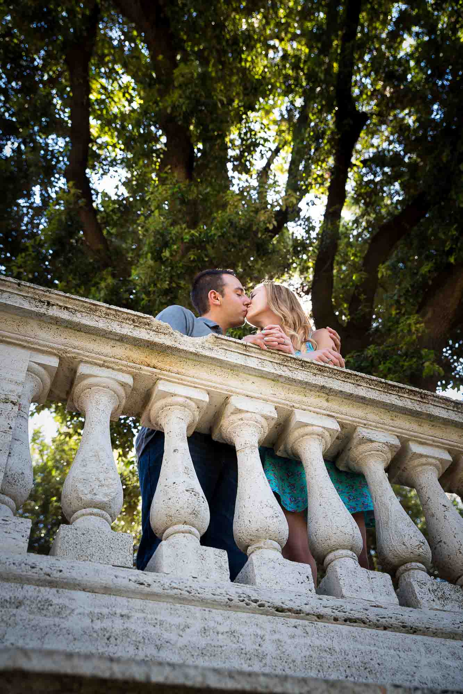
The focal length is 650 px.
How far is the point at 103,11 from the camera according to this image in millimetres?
10086

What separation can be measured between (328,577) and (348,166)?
833 centimetres

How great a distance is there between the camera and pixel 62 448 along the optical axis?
10.2 metres

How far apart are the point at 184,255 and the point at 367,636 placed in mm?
6483

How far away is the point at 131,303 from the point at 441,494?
19.2 ft

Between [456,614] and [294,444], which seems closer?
[456,614]

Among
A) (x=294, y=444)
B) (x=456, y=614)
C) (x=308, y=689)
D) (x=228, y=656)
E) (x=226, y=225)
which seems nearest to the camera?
(x=308, y=689)

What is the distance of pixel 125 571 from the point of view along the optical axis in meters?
1.98

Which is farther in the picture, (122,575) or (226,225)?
(226,225)

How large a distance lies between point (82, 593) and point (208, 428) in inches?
53.1

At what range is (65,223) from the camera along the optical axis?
8.45 metres

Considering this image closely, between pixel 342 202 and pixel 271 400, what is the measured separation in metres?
7.06

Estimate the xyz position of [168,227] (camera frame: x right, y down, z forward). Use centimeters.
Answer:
(-78, -147, 802)

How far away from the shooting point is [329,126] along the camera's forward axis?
1001 centimetres

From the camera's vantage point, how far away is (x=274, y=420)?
119 inches

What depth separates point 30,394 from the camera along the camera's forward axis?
263cm

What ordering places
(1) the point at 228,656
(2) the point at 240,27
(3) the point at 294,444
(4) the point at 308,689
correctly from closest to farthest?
(4) the point at 308,689 < (1) the point at 228,656 < (3) the point at 294,444 < (2) the point at 240,27

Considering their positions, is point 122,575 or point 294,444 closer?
point 122,575

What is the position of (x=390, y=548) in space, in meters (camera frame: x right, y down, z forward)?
(0.66, 0.84, 2.69)

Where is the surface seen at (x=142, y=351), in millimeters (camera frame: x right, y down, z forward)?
(-403, 21, 2941)

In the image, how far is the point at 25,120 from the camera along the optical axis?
371 inches

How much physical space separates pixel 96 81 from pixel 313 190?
12.8ft

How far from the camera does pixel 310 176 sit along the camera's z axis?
9789 mm
